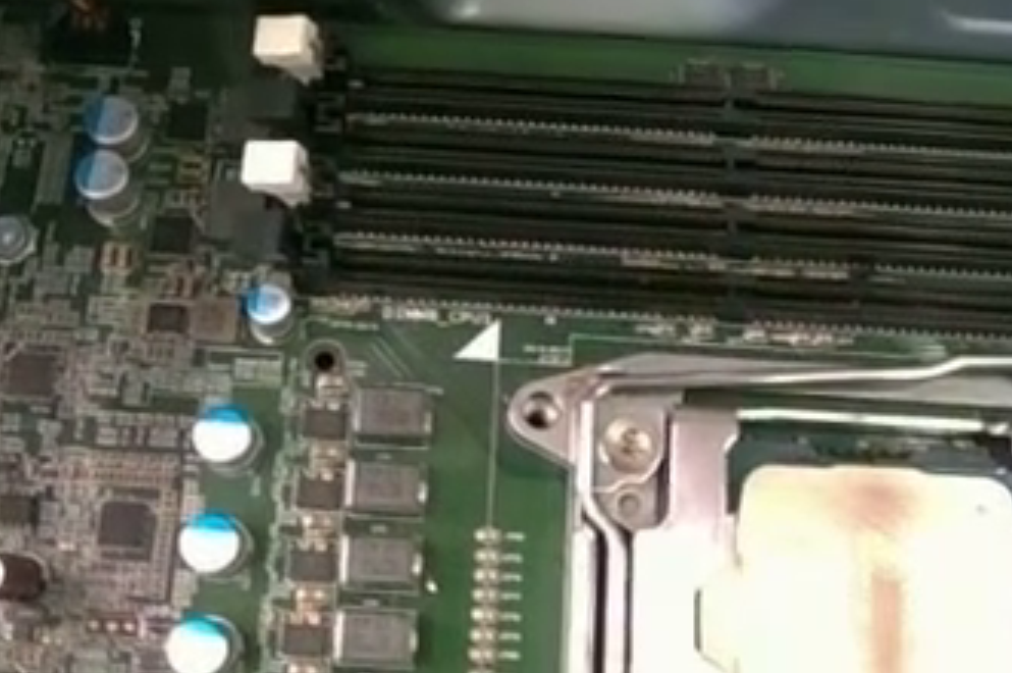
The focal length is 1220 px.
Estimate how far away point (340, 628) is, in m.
0.162
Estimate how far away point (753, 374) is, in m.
0.174
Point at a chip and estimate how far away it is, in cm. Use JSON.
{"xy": [398, 411], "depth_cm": 17.1}
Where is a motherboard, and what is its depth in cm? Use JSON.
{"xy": [261, 515], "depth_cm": 17.2}
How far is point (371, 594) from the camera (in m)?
0.169
